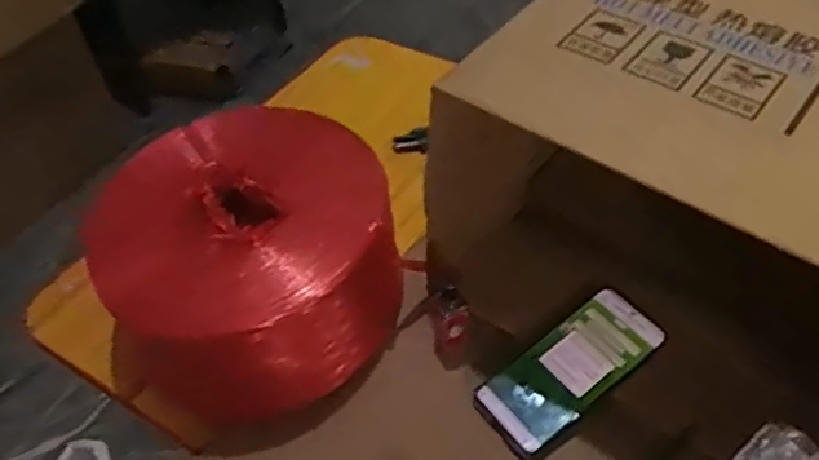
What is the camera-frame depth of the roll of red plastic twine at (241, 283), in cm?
66.1
